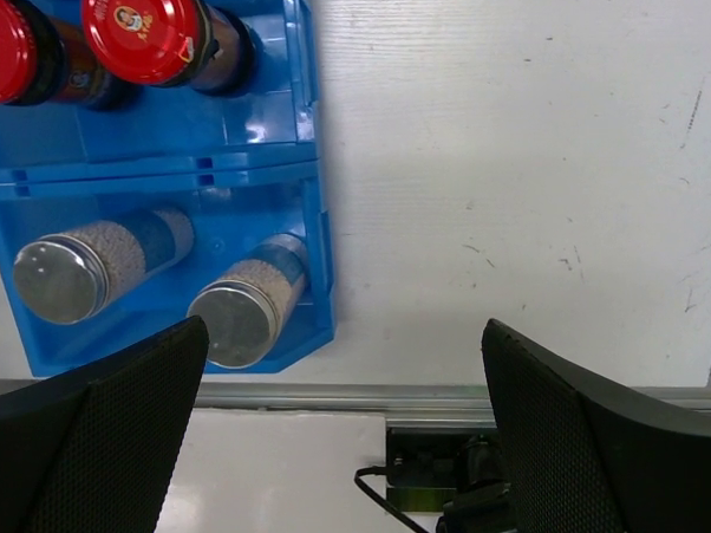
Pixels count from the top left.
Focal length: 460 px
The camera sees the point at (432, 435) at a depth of 475 millimetres.
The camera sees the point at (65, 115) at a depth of 398 millimetres.
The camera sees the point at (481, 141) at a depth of 394 millimetres.
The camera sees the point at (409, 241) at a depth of 424 millimetres.
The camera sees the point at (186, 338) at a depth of 134 millimetres.
